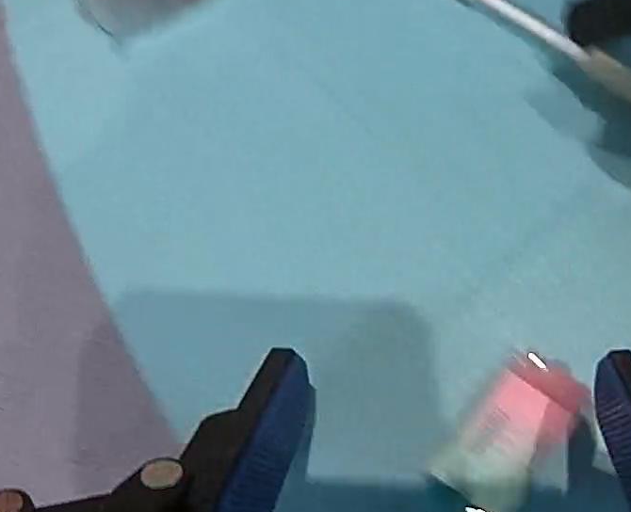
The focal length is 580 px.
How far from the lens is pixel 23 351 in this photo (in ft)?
0.52

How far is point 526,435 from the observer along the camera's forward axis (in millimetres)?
119

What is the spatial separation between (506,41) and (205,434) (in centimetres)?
17.8

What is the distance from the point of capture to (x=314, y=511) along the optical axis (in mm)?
126

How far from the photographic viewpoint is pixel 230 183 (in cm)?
17.9

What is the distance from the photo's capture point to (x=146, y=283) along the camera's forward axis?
164 mm

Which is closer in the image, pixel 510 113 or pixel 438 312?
pixel 438 312

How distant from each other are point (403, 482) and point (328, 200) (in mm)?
83

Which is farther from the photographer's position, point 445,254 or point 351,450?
point 445,254

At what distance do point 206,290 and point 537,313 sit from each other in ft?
0.29

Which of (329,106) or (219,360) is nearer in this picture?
(219,360)

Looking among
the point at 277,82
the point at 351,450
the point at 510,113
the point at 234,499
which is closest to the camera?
the point at 234,499

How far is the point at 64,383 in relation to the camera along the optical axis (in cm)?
15.1

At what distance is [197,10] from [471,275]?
16.7 cm

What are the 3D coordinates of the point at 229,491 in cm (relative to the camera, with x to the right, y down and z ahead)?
(-1.4, 3.5, 8.0)

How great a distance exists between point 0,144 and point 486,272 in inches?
7.44

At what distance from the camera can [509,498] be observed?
0.11 m

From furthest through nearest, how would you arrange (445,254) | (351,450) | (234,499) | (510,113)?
(510,113)
(445,254)
(351,450)
(234,499)

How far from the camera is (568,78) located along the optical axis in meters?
0.19

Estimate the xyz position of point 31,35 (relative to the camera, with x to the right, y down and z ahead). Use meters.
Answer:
(-0.144, -0.100, 0.242)

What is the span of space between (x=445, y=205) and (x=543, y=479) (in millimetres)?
82

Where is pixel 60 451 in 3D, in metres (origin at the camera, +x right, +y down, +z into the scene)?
(-0.072, 0.052, 0.140)

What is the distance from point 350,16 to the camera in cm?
21.7
